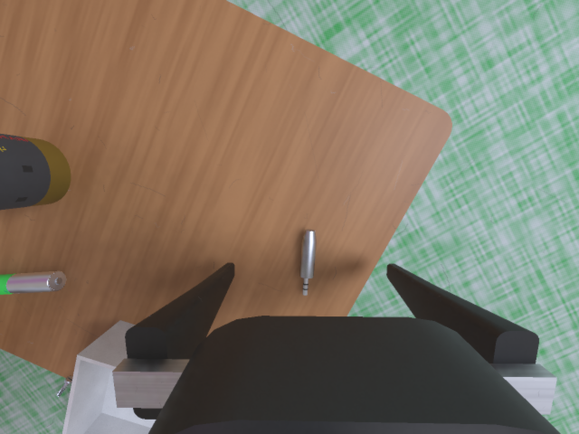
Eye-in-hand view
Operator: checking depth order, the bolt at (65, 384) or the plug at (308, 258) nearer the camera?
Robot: The plug.
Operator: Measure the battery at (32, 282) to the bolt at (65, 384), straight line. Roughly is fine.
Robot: 3 inches.
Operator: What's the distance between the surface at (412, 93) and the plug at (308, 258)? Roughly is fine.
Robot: 5 inches.
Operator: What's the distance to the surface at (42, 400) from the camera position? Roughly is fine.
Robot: 8 inches.
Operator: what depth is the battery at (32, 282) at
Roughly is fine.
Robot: 7 inches.
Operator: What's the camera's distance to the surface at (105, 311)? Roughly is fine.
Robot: 8 inches.
